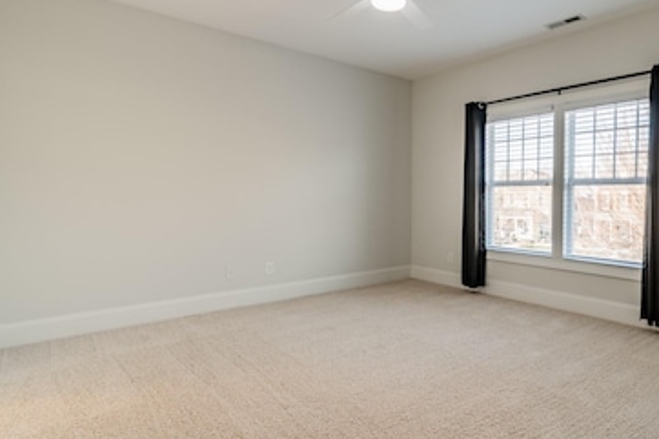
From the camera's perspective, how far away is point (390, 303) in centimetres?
466

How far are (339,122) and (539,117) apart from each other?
2294 millimetres

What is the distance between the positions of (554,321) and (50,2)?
4847mm

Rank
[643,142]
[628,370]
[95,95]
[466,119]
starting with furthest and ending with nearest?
[466,119], [95,95], [643,142], [628,370]

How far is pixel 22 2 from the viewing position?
12.3 feet

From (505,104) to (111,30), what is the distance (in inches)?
148

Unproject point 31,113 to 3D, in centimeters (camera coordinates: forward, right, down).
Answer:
(383, -216, -81)

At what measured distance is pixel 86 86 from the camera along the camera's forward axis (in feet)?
13.1

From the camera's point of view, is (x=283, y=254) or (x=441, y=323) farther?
(x=283, y=254)

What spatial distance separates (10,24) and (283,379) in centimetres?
326

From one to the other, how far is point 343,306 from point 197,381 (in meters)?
1.89

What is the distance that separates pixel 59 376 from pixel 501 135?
4377 millimetres

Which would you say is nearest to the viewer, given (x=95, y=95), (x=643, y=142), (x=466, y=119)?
(x=643, y=142)

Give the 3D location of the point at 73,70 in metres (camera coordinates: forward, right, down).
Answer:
(3.95, -1.95, -1.20)

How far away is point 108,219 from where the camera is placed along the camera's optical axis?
4140 mm

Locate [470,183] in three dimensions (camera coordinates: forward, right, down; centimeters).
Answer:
(496, 168, -43)

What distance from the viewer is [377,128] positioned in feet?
18.5

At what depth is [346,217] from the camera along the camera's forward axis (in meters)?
5.48

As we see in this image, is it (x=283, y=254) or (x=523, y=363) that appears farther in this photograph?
(x=283, y=254)

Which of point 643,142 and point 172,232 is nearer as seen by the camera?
point 643,142

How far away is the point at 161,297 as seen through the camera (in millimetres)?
4390

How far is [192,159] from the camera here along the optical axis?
4.47 m

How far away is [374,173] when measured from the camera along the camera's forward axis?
223 inches
